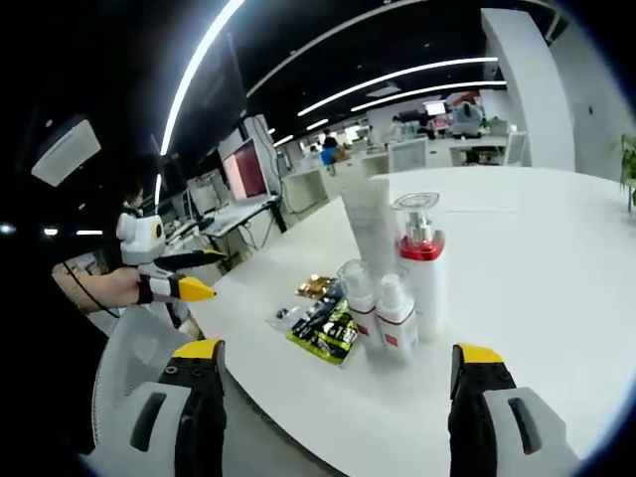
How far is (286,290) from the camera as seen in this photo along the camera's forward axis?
0.419 meters

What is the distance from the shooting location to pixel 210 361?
3.06 inches

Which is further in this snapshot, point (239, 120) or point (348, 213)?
point (239, 120)

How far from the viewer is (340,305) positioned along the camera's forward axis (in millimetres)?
323

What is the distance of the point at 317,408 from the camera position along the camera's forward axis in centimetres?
18.1

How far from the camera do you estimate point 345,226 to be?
628 mm

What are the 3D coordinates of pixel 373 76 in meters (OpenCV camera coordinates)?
(0.918, -3.747, 3.376)

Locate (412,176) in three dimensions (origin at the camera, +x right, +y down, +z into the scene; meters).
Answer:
(0.408, -0.356, 0.951)

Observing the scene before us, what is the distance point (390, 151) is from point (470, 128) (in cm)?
200.7

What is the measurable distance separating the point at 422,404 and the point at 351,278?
0.494 feet

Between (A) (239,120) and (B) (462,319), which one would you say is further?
(A) (239,120)

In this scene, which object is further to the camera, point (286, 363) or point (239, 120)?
point (239, 120)

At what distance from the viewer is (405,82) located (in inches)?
146.03

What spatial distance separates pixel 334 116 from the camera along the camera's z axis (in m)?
4.637

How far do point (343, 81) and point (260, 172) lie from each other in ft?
14.465

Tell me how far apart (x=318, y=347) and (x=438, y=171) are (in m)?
0.993

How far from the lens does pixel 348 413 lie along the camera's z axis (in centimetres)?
16.8
